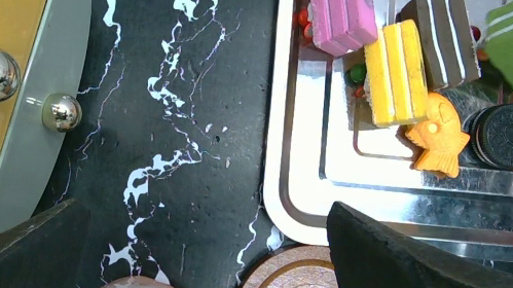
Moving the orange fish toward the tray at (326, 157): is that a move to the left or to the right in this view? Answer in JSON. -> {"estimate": "left"}
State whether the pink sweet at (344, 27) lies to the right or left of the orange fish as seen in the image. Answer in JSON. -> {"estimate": "left"}
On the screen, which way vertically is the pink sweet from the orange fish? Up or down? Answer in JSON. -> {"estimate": "up"}
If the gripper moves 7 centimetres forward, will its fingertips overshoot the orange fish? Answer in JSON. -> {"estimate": false}
